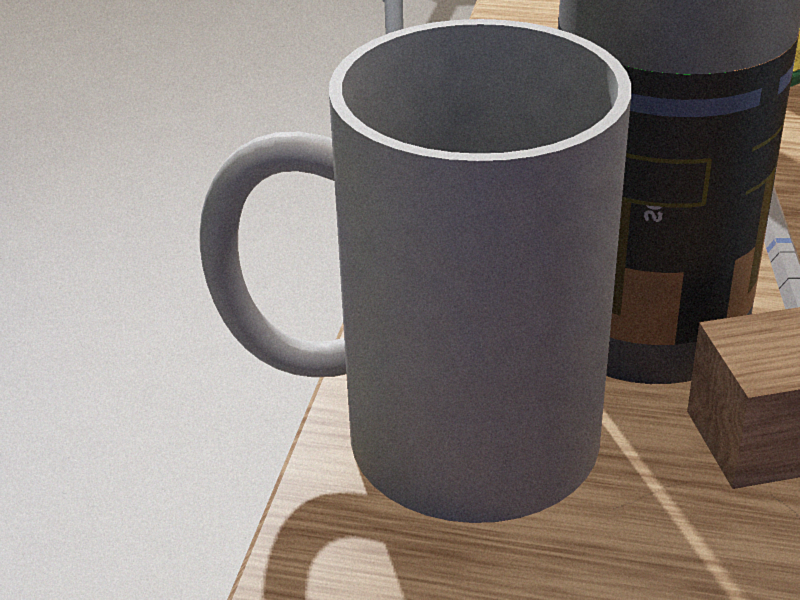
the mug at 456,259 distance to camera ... 303 millimeters
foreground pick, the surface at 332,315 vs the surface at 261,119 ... the surface at 332,315
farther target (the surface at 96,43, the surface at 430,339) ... the surface at 96,43
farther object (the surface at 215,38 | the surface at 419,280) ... the surface at 215,38
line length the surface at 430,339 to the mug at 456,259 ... 25 millimeters
